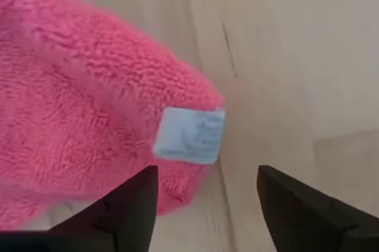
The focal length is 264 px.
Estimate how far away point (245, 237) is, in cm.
13.2
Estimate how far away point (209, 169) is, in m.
0.130
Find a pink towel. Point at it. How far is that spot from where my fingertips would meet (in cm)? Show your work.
Where the fingertips would meet: at (214, 175), depth ≈ 10.9 cm
Pink towel: at (51, 113), depth ≈ 10.8 cm
Ahead = object depth − fingertip depth = 10.8 − 10.9 = -0.1 cm
Right of the fingertips ≈ -6.7 cm
Down from the fingertips ≈ -2.6 cm
Straight-line distance = √(ahead² + right² + down²) = √((-0.1)² + (-6.7)² + (-2.6)²) = 7.2 cm
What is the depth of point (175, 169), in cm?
11.7
